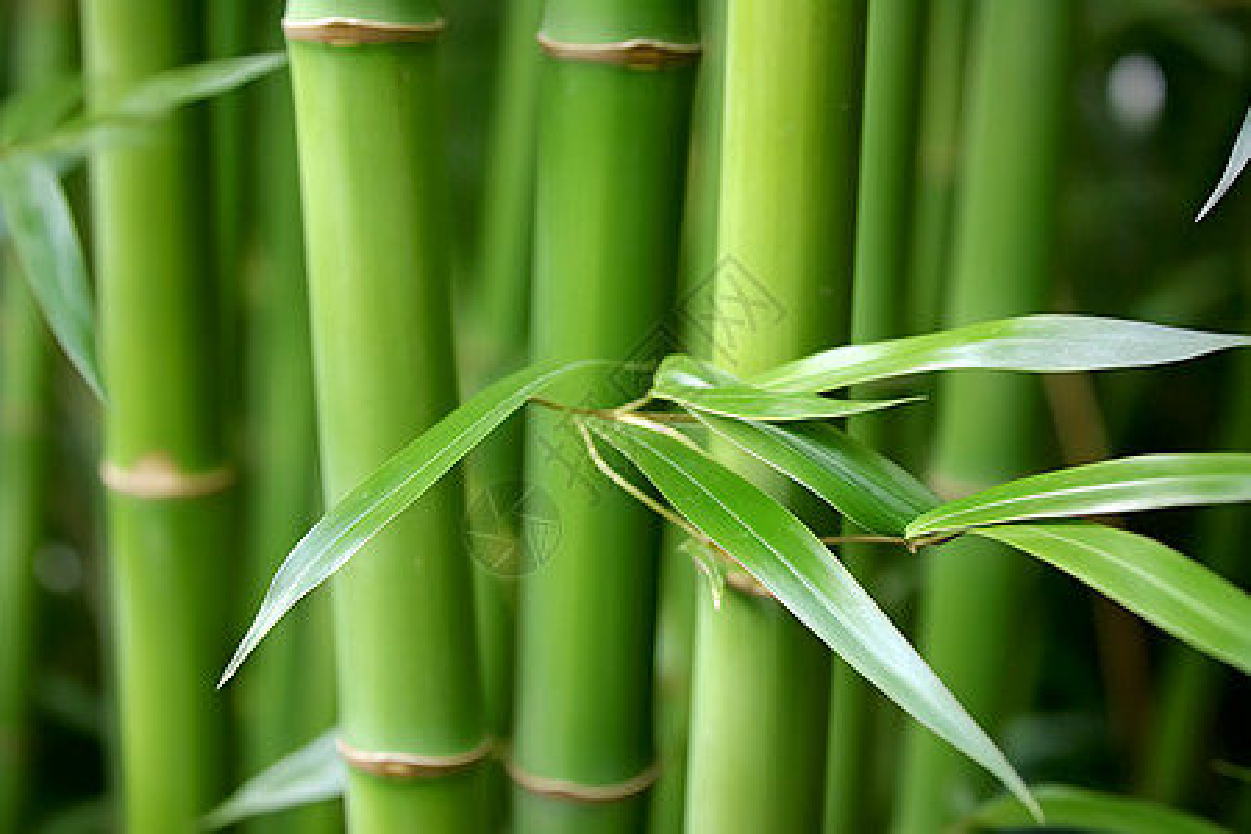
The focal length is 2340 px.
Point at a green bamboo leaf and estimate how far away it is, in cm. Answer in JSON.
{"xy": [804, 582], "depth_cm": 57.6}
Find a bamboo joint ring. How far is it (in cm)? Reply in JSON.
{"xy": [360, 31], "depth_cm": 65.3}
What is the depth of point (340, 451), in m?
0.704
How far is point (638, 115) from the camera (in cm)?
68.6
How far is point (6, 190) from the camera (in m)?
0.795
